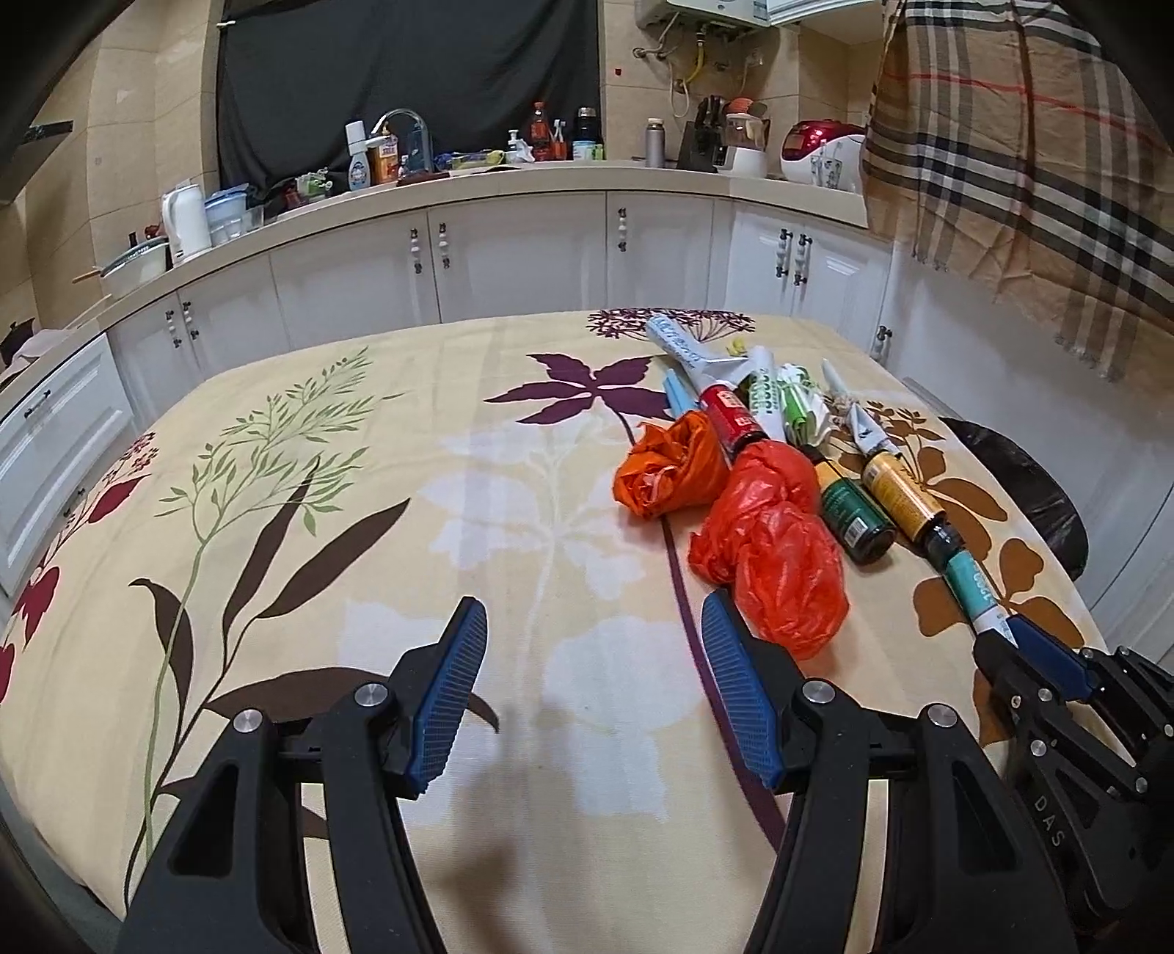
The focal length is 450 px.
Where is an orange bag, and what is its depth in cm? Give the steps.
Position in the image: (674, 468)
Endpoints: (655, 424), (678, 509)
Size in the image = √((678 - 655)² + (509 - 424)²) = 88 px
Physical size ≈ 3.8 cm
Distance = focal length × physical size / size in the image = 450 × 3.8 / 88 = 19.4 cm
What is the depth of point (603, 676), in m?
0.143
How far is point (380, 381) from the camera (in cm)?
32.7
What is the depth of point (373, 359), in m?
0.368
